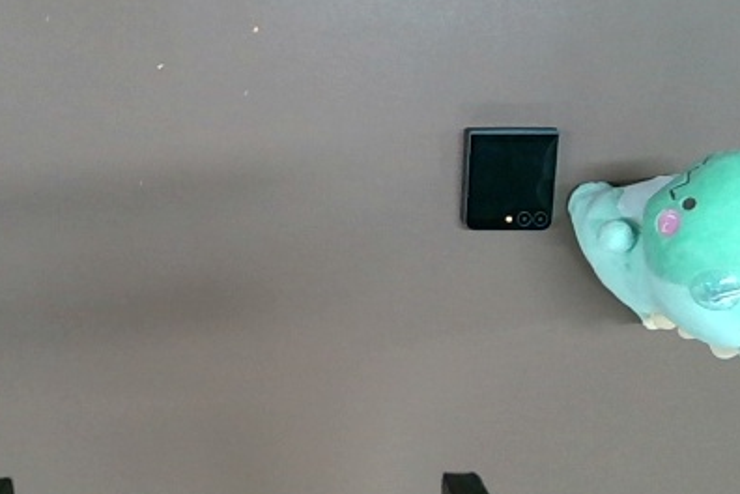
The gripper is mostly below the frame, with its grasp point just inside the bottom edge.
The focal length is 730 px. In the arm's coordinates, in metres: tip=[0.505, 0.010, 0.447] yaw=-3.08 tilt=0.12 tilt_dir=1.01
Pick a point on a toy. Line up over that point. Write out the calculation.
Toy: at (714, 251)
Spot straight below the gripper: (296, 183)
Error right in the image ≈ 0.256 m
Error up in the image ≈ -0.015 m
Image right, in the arm's axes = (cos(yaw), sin(yaw)) = (cos(-3.08), sin(-3.08)) = (-0.998, -0.062)
Image up, in the arm's axes = (-sin(yaw), cos(yaw)) = (0.062, -0.998)
Move = error right × image right + error up × image up = 0.256 × (-0.998, -0.062) + (-0.015) × (0.062, -0.998) = (-0.256, -0.001) m
New position = tip + move = (0.505, 0.010) + (-0.256, -0.001) = (0.249, 0.009) m
Distance to move = √((-0.256)² + (-0.001)²) = 0.256 m
Already lined up (within 0.02 m)? 0.256 ≥ 0.02, so no
